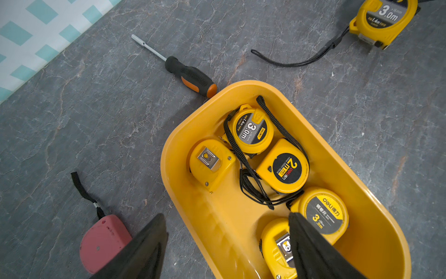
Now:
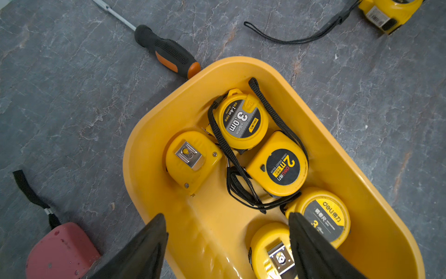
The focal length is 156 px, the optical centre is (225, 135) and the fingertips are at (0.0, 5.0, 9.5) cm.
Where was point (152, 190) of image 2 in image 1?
[180, 186]
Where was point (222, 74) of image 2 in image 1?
[235, 94]
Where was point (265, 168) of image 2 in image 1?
[272, 169]
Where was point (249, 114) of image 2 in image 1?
[257, 124]
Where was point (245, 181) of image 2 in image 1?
[255, 181]
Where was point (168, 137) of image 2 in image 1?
[191, 144]
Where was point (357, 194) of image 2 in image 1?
[353, 192]
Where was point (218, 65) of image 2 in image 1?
[231, 87]
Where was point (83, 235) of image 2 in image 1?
[122, 226]
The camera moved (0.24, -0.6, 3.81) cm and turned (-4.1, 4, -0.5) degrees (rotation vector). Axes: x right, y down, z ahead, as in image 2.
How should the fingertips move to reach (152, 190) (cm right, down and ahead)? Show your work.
Same point in image 1: (180, 186)
Lens distortion: small
Corrected for the turn = (180, 186) rotated by (4.1, -4, 0.5) degrees = (169, 174)
Disparity in x = 169 - 152 = 17 px
Pixels from centre = 169 - 225 = -56 px
Depth = (focal length · move right - pixels from centre · move ahead) / disparity = (156 · 0.24 - (-56) · 3.81) / 17 = (37.44 - (-213.36)) / 17 = 250.8 / 17 = 14.8 cm
Right of the camera ≈ -6.9 cm
Down from the camera ≈ 4.9 cm
From the fingertips = (right, down, depth) - fingertips = (-6.9, 4.9, 14.8) - (0.0, 5.0, 9.5) = (-6.9, -0.1, 5.3) cm
Between the fingers? no
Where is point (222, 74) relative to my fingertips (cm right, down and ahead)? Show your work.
Same point in image 1: (235, 94)
Lens distortion: small
Corrected for the turn = (235, 94) rotated by (4.1, -4, 0.5) degrees = (225, 82)
Disparity in y = 82 - 74 = 8 px, too small to triangulate
Depth ≈ 15.3 cm
Right of the camera ≈ -0.3 cm
Down from the camera ≈ -5.6 cm
From the fingertips = (right, down, depth) - fingertips = (-0.3, -5.6, 15.3) - (0.0, 5.0, 9.5) = (-0.3, -10.6, 5.8) cm
Between the fingers? no
